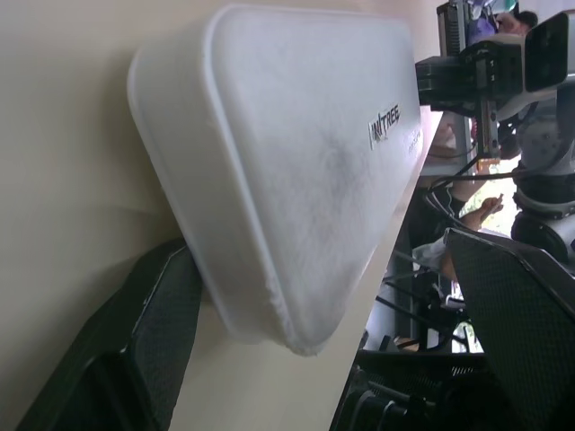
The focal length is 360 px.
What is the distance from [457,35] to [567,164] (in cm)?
15.0

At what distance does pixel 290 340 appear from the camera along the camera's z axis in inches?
3.24

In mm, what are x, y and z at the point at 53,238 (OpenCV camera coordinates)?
(-49, 4, 73)

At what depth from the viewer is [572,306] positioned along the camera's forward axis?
0.194ft

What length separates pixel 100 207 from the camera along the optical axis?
0.261 ft

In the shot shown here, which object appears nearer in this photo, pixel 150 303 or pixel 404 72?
pixel 150 303

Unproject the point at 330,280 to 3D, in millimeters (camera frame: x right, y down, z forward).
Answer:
(11, 17, 94)

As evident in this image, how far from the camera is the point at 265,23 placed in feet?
0.243

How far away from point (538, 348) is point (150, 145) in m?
0.086

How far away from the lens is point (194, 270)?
83 mm

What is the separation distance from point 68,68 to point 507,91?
0.257 metres

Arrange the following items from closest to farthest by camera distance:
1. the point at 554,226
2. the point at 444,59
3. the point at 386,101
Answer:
the point at 386,101
the point at 444,59
the point at 554,226

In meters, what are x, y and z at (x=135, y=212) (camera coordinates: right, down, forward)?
(-0.037, -0.001, 0.086)

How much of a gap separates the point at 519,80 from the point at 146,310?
0.269 m

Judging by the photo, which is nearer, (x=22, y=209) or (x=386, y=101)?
(x=22, y=209)

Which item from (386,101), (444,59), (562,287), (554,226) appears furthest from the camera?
(554,226)

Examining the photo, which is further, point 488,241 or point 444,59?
point 444,59

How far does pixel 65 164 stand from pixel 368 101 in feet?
0.323

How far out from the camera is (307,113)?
0.087 m

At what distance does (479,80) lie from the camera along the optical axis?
0.785 feet

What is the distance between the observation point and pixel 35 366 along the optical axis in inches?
2.80

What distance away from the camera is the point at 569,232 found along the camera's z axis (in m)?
0.341
